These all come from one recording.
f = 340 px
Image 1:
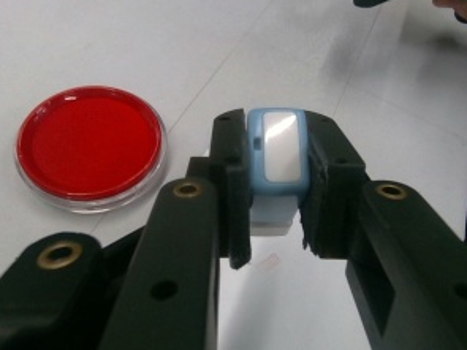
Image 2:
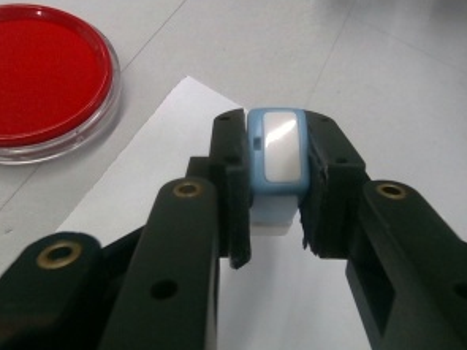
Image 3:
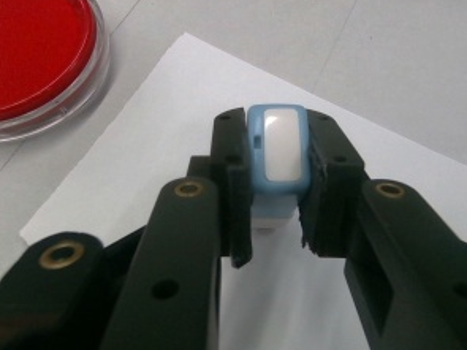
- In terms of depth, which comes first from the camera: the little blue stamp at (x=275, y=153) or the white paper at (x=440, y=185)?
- Closer: the little blue stamp
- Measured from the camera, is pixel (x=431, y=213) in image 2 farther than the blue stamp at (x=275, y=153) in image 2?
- No.
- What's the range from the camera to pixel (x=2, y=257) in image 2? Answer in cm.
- I'd estimate 13.1 cm.
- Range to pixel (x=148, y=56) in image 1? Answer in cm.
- I'd estimate 25.1 cm.
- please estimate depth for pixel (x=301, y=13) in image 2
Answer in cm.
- Estimated at 21.7 cm.
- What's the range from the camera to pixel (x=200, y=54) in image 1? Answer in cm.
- That's 26.1 cm.
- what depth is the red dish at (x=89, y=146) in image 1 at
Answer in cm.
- I'd estimate 19.3 cm.
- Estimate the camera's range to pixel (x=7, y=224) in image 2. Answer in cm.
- 13.6 cm or so.
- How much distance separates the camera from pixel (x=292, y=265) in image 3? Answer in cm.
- That's 11.9 cm.
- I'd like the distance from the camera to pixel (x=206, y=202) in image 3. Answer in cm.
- Roughly 7.4 cm.
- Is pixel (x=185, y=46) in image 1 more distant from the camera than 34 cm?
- No.
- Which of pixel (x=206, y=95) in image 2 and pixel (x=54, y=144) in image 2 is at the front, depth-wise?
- That's pixel (x=54, y=144) in image 2.
